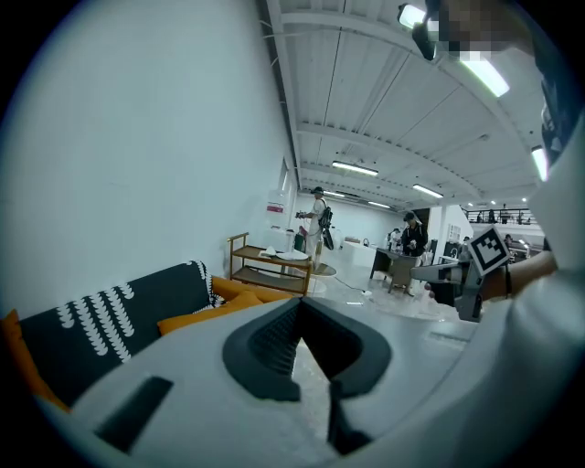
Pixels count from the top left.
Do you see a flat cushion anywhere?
Yes
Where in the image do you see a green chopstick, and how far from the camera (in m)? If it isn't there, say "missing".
missing
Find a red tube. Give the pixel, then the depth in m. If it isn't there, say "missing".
missing
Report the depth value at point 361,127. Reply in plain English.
Point 361,127 lies at roughly 1.90 m from the camera.
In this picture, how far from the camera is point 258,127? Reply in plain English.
Relative to the camera, point 258,127 sits at a depth of 1.20 m.
